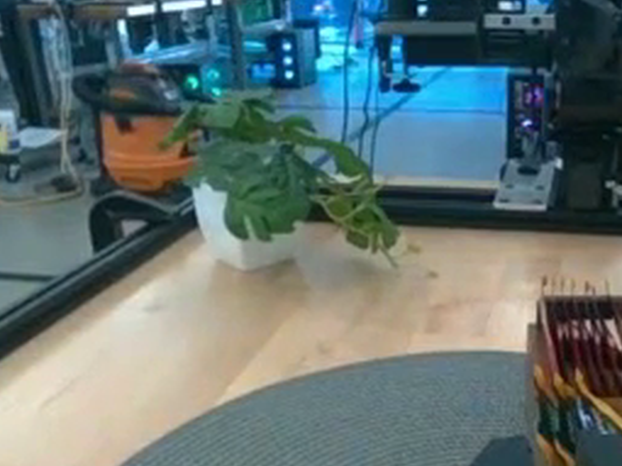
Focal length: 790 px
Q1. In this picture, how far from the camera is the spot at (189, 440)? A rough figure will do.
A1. ~431 millimeters

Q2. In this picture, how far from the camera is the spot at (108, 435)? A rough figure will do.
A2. ~446 millimeters

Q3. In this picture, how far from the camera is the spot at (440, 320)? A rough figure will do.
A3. ~554 millimeters

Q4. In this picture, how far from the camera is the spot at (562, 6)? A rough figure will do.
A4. ~522 millimeters

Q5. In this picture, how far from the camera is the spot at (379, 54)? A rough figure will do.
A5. ~1326 millimeters

